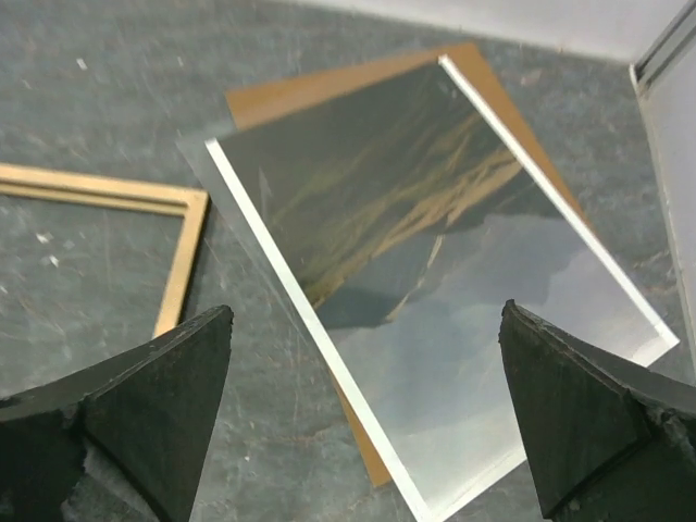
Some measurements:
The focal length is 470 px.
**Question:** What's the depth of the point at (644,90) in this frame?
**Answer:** 22.6 inches

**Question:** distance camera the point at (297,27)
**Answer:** 21.7 inches

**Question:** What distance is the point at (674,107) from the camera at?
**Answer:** 21.5 inches

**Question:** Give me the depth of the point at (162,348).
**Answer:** 4.2 inches

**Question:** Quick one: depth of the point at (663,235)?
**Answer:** 18.9 inches

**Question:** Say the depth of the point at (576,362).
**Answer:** 3.6 inches

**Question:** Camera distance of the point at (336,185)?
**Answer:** 18.2 inches

